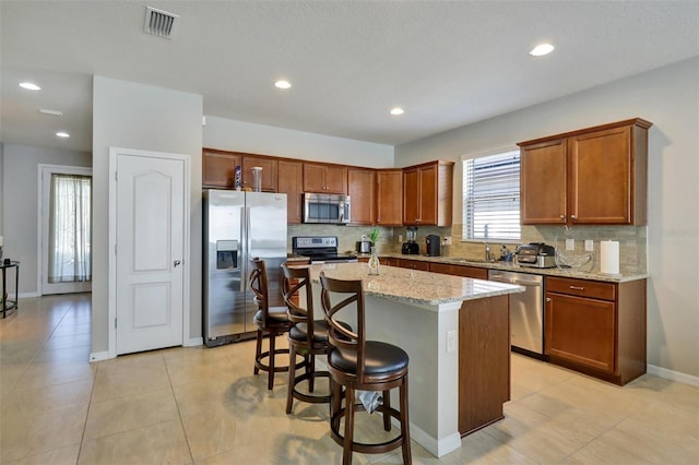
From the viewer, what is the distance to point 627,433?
7.54 feet

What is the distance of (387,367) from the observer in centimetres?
182

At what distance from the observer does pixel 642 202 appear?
3301 millimetres

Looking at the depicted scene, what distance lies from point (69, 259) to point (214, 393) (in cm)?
616

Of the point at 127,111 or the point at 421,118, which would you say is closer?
the point at 127,111

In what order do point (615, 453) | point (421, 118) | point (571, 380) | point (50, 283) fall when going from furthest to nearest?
point (50, 283)
point (421, 118)
point (571, 380)
point (615, 453)

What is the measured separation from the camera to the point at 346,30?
8.87ft

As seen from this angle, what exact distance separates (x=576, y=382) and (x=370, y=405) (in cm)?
210

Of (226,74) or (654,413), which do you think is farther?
(226,74)

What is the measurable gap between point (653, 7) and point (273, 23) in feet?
8.63

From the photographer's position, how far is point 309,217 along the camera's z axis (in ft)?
17.3

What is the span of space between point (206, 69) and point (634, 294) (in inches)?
176

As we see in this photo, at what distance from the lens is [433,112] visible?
4625 millimetres

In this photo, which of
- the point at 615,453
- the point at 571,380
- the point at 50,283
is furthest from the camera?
the point at 50,283

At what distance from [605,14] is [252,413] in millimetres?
3744

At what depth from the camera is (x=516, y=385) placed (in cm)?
303

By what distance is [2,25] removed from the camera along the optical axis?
265 centimetres

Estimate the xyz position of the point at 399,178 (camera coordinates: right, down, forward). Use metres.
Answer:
(0.83, -0.91, 5.94)

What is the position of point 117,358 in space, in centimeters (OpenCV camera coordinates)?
(-234, 127, 357)

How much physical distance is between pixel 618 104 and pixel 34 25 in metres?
5.15

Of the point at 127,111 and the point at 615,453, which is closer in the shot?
the point at 615,453

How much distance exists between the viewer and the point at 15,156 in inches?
254

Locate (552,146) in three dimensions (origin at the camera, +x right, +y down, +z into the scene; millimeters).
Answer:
(2167, -917, 3793)
